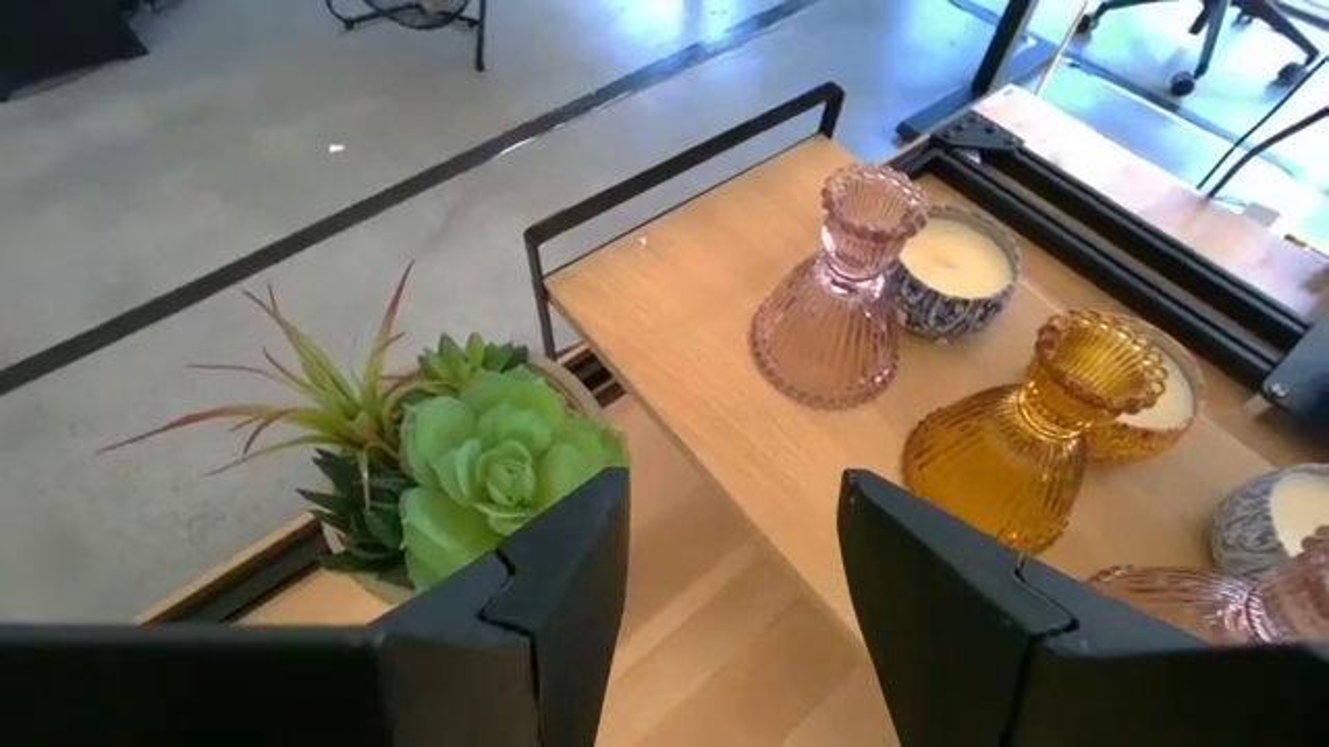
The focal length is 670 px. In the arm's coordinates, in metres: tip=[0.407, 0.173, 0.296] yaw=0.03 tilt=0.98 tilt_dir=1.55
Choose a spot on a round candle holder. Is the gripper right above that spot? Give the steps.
Round candle holder: at (943, 314)
Going straight down, the gripper lands at: (670, 694)
Gap right in the picture: about 0.123 m
Gap up in the picture: about 0.153 m
Picture right, in the arm's axes = (cos(yaw), sin(yaw)) = (cos(0.03), sin(0.03)) = (1.000, 0.030)
Picture up, in the arm's axes = (-sin(yaw), cos(yaw)) = (-0.030, 1.000)
Move = gap right * picture right + gap up * picture up = 0.123 * (1.000, 0.030) + 0.153 * (-0.030, 1.000) = (0.118, 0.157) m
Target = tip + move = (0.407, 0.173) + (0.118, 0.157) = (0.525, 0.330) m
Distance to move = sqrt(0.118^2 + 0.157^2) = 0.196 m
Lined up (within 0.02 m)? 0.196 >= 0.02, so no
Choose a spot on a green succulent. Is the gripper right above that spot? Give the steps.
Green succulent: at (501, 453)
Going straight down, the gripper lands at: (670, 694)
Gap right in the picture: about -0.069 m
Gap up in the picture: about 0.089 m
Picture right, in the arm's axes = (cos(yaw), sin(yaw)) = (cos(0.03), sin(0.03)) = (1.000, 0.030)
Picture up, in the arm's axes = (-sin(yaw), cos(yaw)) = (-0.030, 1.000)
Move = gap right * picture right + gap up * picture up = -0.069 * (1.000, 0.030) + 0.089 * (-0.030, 1.000) = (-0.072, 0.087) m
Target = tip + move = (0.407, 0.173) + (-0.072, 0.087) = (0.335, 0.260) m
Distance to move = sqrt((-0.072)^2 + 0.087^2) = 0.113 m
Lined up (within 0.02 m)? 0.113 >= 0.02, so no
